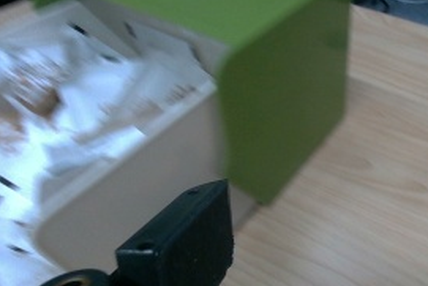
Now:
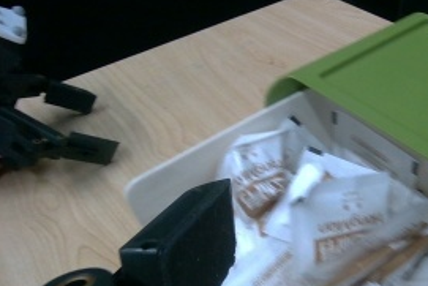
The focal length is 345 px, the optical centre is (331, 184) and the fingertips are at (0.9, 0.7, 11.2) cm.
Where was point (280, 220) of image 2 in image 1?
[66, 112]
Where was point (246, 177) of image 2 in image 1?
[17, 73]
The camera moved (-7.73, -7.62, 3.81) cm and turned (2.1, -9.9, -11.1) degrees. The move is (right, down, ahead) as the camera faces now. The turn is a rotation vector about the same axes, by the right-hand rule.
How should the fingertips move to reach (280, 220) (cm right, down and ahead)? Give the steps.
In image 1: (66, 112)
Lens distortion: small
Corrected for the turn = (66, 112) rotated by (-2.1, 9.9, 11.1) degrees = (167, 93)
Parallax in y = 93 − 220 = -127 px
Pixels from centre = 93 − 184 = -91 px
Depth = (focal length × move down − pixels from centre × move ahead) ÷ parallax = (345 × (-7.62) − (-91) × 3.81) ÷ (-127) = (-2628.9 − (-346.71)) ÷ (-127) = -2282.19 ÷ (-127) = 18.0 cm
Right of the camera = (x − centre x) × depth ÷ focal length = (280 − 331) × 18.0 ÷ 345 = -2.7 cm
Down from the camera = (y − centre y) × depth ÷ focal length = (220 − 184) × 18.0 ÷ 345 = 1.9 cm
Offset = (right, down, depth) − fingertips = (-2.7, 1.9, 18.0) − (0.9, 0.7, 11.2) = (-3.6, 1.2, 6.8) cm
Between the fingers? no
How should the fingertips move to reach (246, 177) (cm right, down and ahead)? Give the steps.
In image 1: (17, 73)
Lens distortion: small
Corrected for the turn = (17, 73) rotated by (-2.1, 9.9, 11.1) degrees = (136, 54)
Parallax in y = 54 − 177 = -123 px
Pixels from centre = 54 − 184 = -130 px
Depth = (focal length × move down − pixels from centre × move ahead) ÷ parallax = (345 × (-7.62) − (-130) × 3.81) ÷ (-123) = (-2628.9 − (-495.3)) ÷ (-123) = -2133.6 ÷ (-123) = 17.3 cm
Right of the camera = (x − centre x) × depth ÷ focal length = (246 − 331) × 17.3 ÷ 345 = -4.3 cm
Down from the camera = (y − centre y) × depth ÷ focal length = (177 − 184) × 17.3 ÷ 345 = -0.4 cm
Offset = (right, down, depth) − fingertips = (-4.3, -0.4, 17.3) − (0.9, 0.7, 11.2) = (-5.2, -1.1, 6.1) cm
Between the fingers? no
